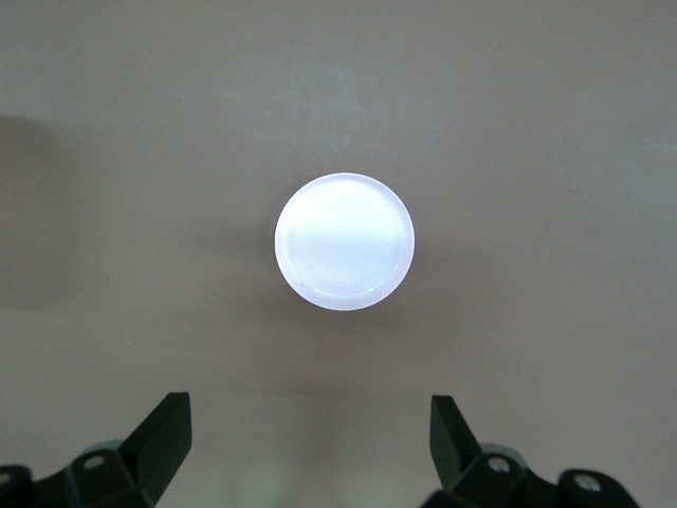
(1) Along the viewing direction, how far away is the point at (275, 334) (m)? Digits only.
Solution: 0.581
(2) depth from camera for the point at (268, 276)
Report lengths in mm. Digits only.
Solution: 564
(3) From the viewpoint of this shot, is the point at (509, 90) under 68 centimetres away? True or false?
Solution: True.
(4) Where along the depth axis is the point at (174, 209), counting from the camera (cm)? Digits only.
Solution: 54.3
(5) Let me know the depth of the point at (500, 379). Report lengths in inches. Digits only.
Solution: 23.7
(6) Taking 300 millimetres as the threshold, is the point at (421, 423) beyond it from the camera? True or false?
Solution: True.
